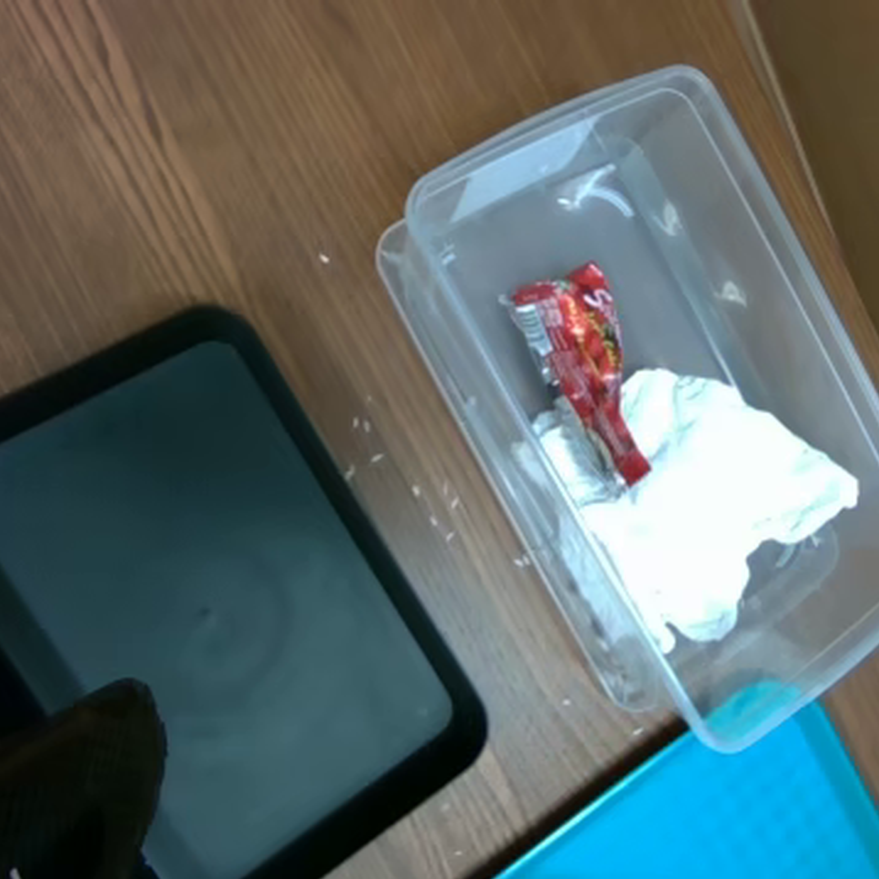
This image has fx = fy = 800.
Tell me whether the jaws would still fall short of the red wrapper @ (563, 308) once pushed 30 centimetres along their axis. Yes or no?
yes

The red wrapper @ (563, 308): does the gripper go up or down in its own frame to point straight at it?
down

